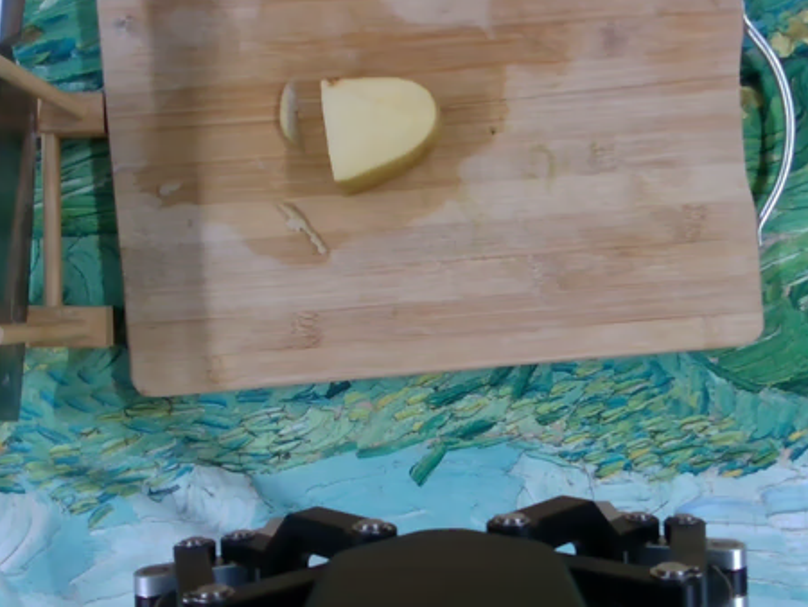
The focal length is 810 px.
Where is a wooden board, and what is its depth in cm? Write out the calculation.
Position in the image: (555, 246)
Edge pixels: (116, 179), (741, 134)
Apparent size = √((741 − 116)² + (179 − 134)²) = 627 px
Real size ≈ 32.6 cm
Distance from the camera = focal length × real size / apparent size = 810 × 32.6 / 627 = 42.1 cm
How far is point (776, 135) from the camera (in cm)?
44.2
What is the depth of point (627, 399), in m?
0.45
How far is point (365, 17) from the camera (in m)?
0.42
